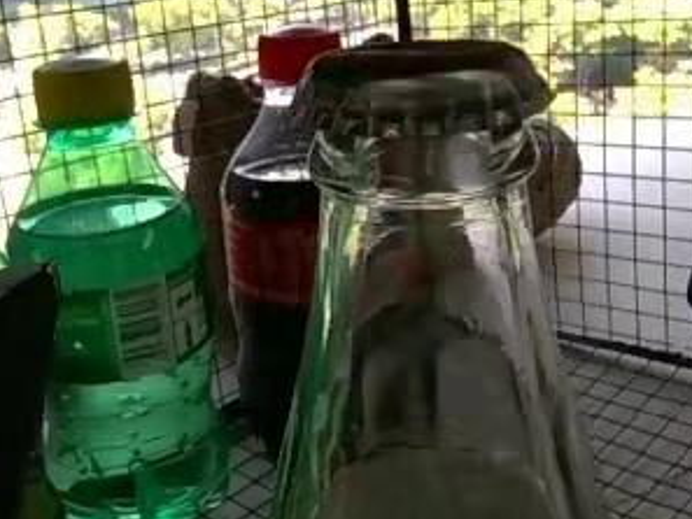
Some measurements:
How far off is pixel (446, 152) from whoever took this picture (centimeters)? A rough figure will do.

11 cm

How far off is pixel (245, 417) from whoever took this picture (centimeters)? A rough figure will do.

37 cm

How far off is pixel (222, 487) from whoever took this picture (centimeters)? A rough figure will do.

32 cm

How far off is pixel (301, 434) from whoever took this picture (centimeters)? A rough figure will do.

13 cm

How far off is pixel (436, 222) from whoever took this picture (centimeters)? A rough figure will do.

12 cm

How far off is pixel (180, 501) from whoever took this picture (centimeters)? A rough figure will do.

30 cm

